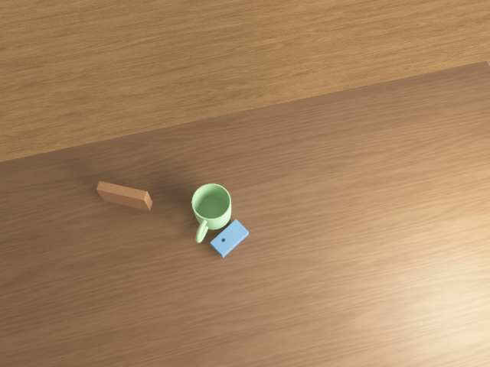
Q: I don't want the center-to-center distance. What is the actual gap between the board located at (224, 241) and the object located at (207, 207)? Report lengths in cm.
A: 0.9
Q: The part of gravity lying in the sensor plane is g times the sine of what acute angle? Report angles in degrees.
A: 24
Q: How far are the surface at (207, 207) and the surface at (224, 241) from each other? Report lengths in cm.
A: 8.2
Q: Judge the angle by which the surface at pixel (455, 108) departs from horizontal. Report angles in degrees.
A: 0
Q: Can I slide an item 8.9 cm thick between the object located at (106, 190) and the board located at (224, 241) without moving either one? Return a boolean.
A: True
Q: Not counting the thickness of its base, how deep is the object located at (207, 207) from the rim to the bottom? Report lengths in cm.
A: 5.6
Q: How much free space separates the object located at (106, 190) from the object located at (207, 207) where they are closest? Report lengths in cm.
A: 8.8
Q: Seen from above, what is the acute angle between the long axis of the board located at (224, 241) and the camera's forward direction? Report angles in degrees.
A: 46
